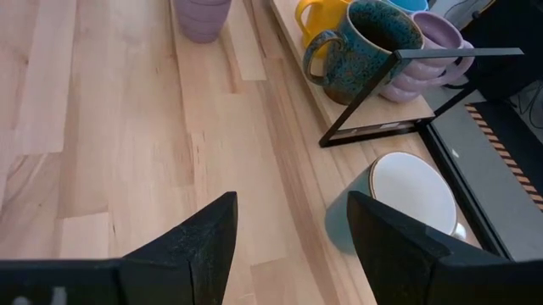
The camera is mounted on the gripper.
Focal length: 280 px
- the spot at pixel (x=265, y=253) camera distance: 31.5 centimetres
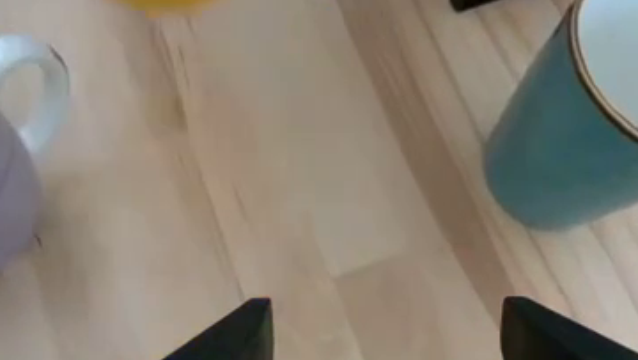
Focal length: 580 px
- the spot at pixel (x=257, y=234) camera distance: 30.6 centimetres
